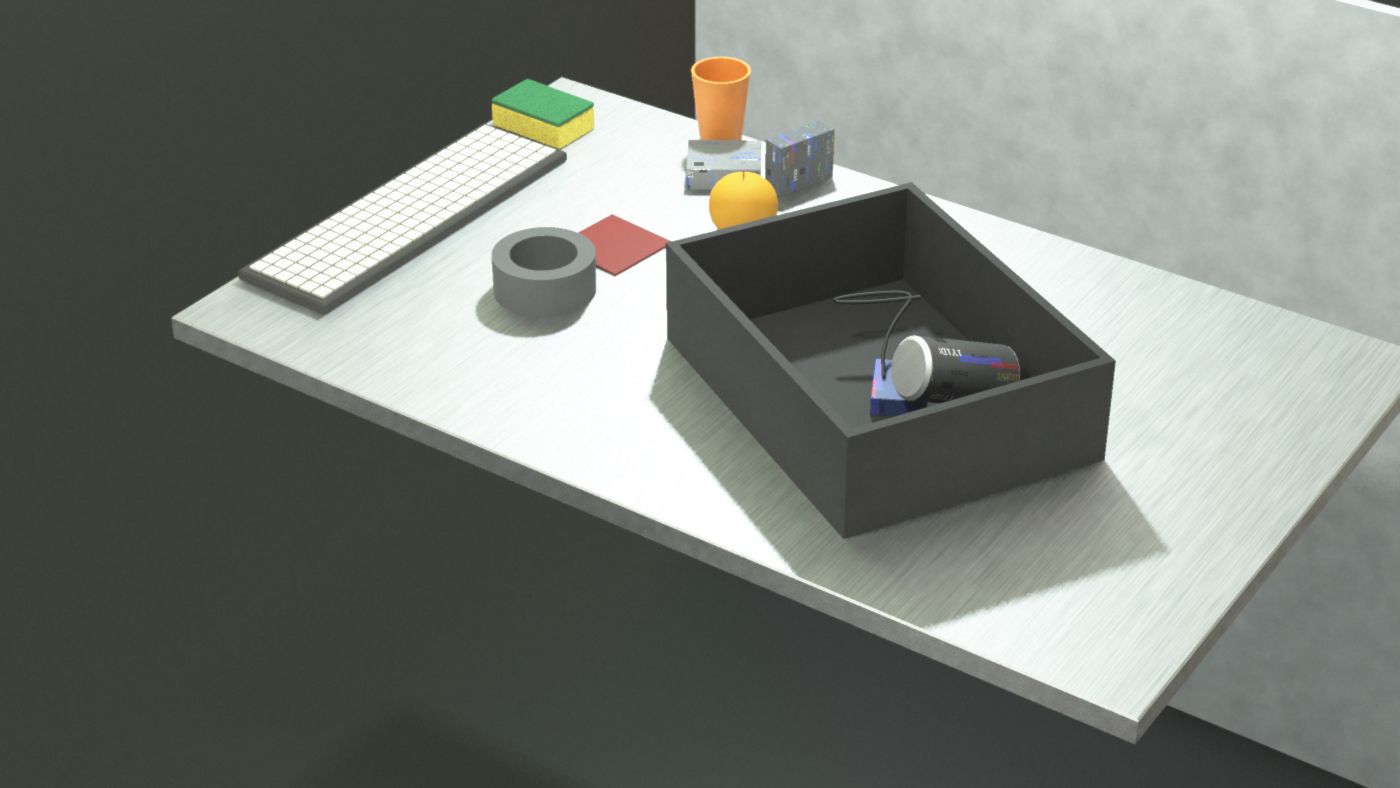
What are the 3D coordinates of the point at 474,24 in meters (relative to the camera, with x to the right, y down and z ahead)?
(-0.497, -0.815, 5.393)

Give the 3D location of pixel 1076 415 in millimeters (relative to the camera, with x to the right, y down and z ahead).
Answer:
(372, 21, 2414)

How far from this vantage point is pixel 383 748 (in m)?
3.445

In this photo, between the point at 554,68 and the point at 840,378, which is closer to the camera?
the point at 840,378

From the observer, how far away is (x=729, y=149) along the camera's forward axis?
9.686 ft

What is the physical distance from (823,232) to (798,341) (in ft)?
0.407

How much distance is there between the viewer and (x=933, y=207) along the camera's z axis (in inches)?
104.33

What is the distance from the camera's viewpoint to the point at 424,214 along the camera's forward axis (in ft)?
9.334

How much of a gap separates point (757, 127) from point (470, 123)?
1.656m

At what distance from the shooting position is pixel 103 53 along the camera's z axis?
5.275 metres

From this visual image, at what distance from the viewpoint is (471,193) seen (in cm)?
288.6

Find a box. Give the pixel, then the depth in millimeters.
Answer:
(799, 157), 2902 millimeters

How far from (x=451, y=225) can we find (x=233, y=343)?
0.318 meters

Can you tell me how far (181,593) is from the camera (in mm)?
3734

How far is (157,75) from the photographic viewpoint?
17.021ft

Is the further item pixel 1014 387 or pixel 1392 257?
pixel 1392 257

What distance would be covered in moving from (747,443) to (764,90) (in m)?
1.040

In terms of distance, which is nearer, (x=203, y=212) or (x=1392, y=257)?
(x=1392, y=257)
